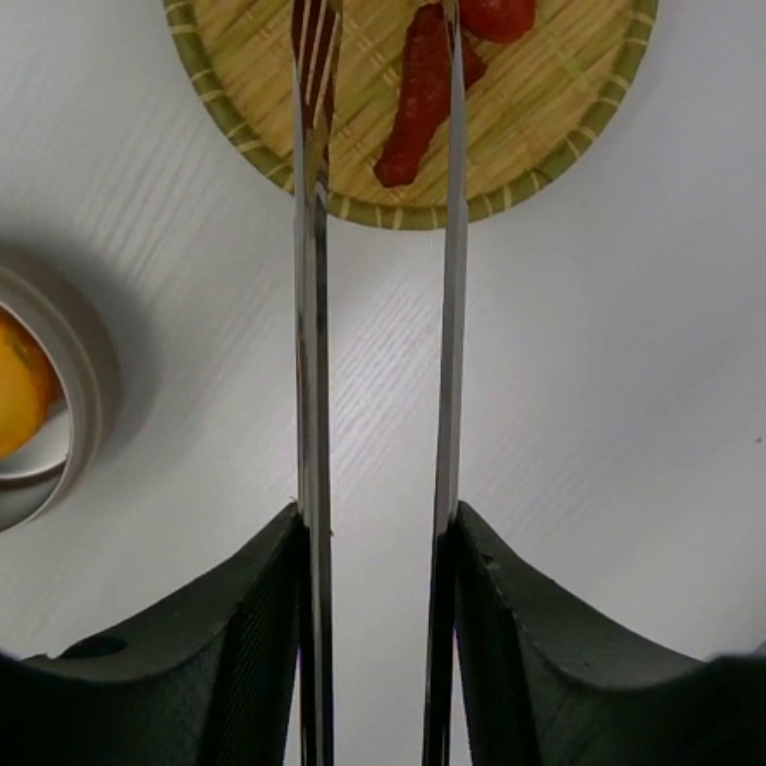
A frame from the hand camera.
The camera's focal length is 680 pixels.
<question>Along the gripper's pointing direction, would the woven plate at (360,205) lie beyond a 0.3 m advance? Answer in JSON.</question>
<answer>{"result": false}</answer>
